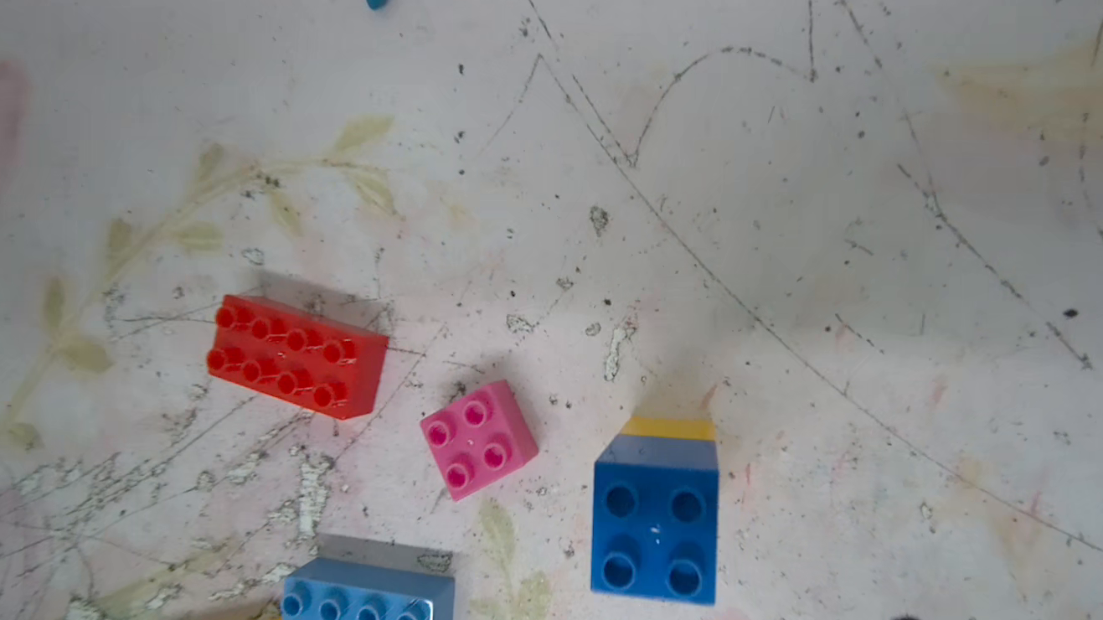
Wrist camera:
toward the pink brick @ column 482, row 443, the camera-relative depth direction for the dark blue brick @ column 655, row 485: farther
In the frame, the dark blue brick @ column 655, row 485 relative to the pink brick @ column 482, row 443 is on the right.
